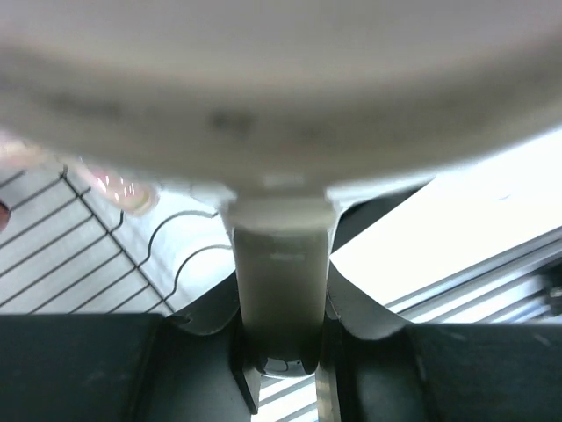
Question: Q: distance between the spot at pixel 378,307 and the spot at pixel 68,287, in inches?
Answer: 10.6in

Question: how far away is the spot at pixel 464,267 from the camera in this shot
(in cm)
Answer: 40.2cm

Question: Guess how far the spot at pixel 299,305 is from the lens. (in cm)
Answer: 8.0cm

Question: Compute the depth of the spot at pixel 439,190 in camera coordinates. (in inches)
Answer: 15.0in

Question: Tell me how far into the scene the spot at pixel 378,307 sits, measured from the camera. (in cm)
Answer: 8.3cm

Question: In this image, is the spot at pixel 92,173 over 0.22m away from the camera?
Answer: no

